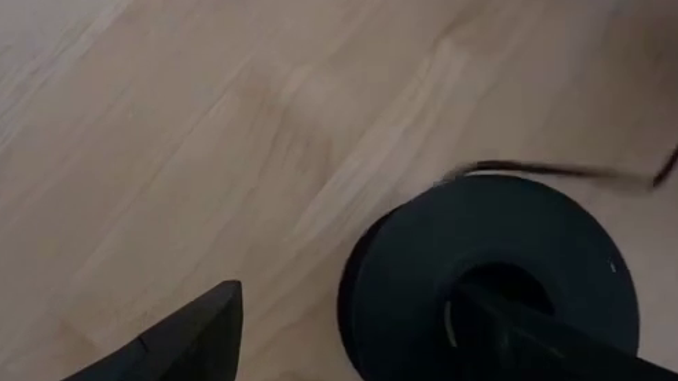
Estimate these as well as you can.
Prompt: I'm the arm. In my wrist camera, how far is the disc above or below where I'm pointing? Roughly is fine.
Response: up by 2 centimeters

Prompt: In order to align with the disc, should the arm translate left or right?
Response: right

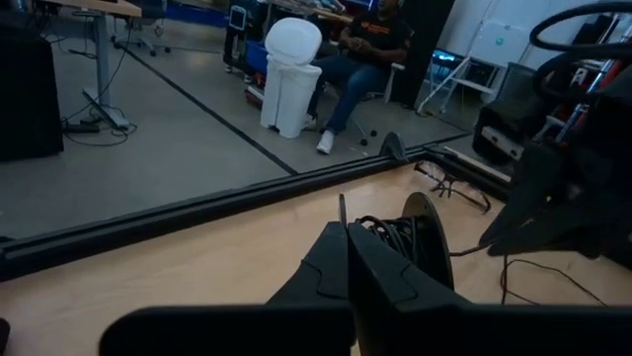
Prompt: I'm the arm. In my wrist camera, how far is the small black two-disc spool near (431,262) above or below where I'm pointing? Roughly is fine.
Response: down by 2 centimeters

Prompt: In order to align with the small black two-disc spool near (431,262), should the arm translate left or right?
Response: right

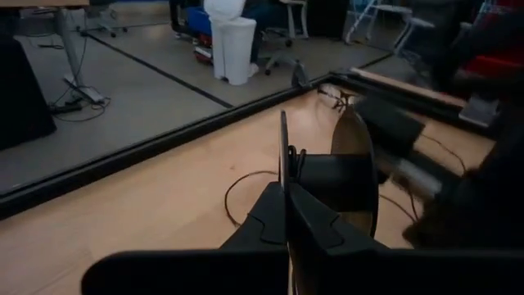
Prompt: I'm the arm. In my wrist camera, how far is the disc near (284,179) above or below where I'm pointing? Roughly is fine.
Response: up by 1 centimeter

